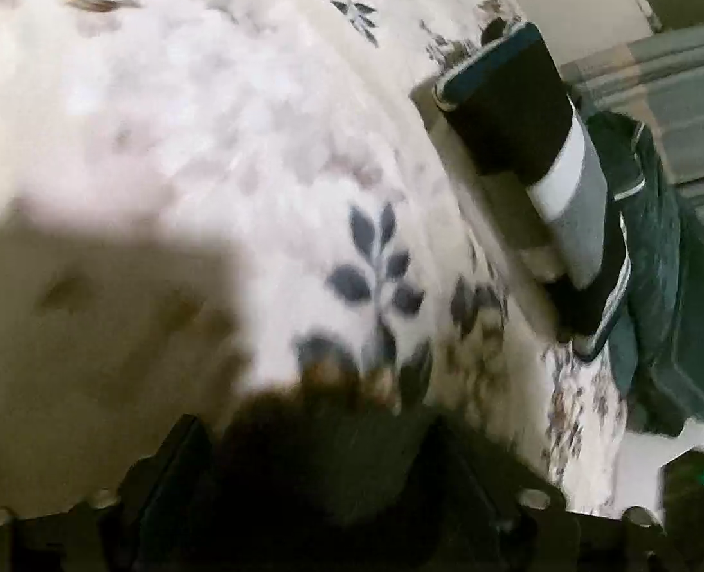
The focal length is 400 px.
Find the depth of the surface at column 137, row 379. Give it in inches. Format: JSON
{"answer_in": 4.2}
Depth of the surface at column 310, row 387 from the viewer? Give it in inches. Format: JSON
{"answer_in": 6.1}
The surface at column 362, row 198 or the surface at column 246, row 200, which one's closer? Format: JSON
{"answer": "surface at column 246, row 200"}
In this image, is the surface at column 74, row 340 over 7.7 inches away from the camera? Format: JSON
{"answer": false}
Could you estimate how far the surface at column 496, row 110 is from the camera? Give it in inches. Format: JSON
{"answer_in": 9.2}
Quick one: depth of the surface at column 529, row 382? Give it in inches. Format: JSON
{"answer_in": 13.2}
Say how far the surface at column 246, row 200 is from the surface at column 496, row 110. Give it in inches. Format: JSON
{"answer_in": 7.1}
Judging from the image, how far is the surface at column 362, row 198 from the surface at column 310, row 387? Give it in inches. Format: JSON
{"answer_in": 3.9}
